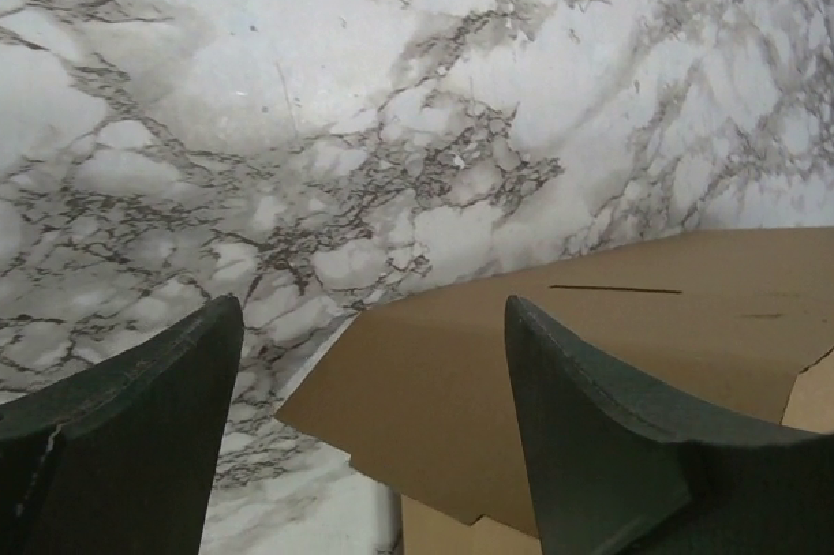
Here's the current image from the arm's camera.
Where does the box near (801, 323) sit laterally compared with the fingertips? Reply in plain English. Approximately 128 millimetres right.
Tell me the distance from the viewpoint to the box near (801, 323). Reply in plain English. Close to 176 millimetres.
